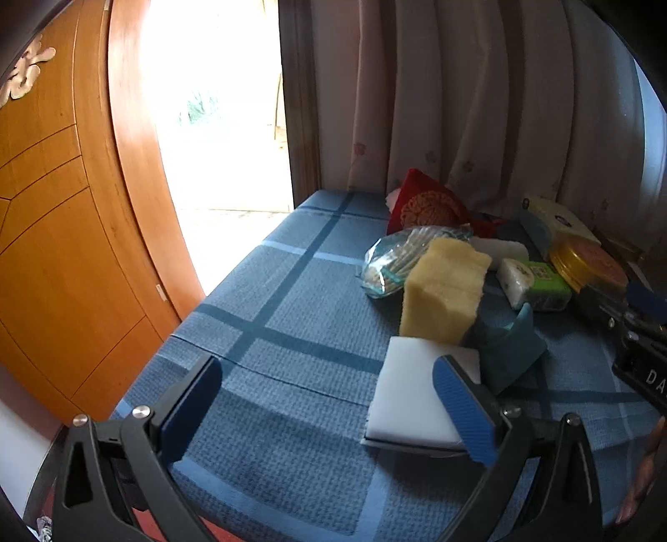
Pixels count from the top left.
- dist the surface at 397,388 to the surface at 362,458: 4.1 cm.
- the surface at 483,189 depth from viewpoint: 32.1 cm.
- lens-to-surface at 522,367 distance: 12.4 cm.
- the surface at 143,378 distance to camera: 13.4 cm.
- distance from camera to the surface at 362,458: 10.3 cm.
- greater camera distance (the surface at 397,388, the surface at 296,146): The surface at 296,146.
